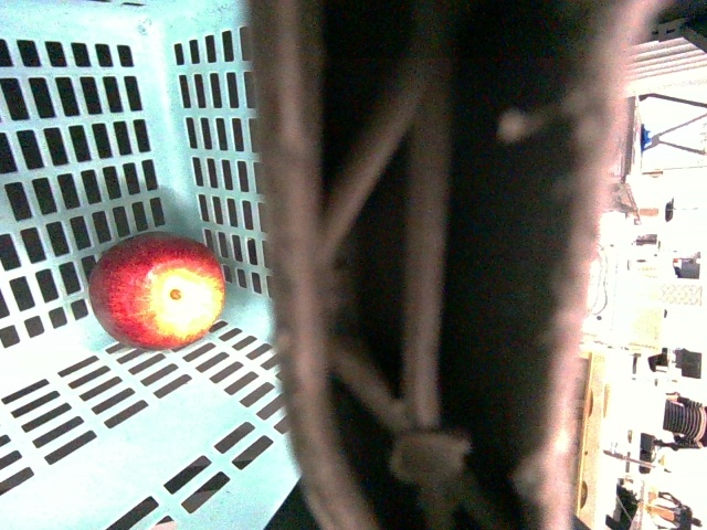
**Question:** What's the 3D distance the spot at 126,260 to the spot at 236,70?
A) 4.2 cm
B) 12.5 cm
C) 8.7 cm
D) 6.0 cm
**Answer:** B

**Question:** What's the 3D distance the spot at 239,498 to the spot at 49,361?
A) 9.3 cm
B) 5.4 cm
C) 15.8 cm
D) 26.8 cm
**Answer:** C

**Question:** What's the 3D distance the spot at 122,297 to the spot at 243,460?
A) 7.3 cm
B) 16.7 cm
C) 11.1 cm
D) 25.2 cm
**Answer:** C

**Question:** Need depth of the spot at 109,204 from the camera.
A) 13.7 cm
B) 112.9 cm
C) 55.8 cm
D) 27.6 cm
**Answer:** D

